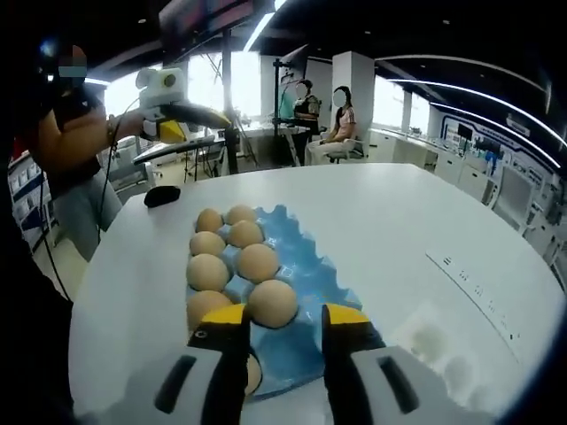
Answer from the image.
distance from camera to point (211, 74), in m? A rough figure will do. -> 2.99
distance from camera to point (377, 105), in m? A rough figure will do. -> 4.23
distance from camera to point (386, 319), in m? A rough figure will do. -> 0.15
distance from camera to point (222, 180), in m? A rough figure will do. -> 0.48
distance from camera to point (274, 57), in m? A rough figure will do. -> 3.17
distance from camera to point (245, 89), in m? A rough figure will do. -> 3.40
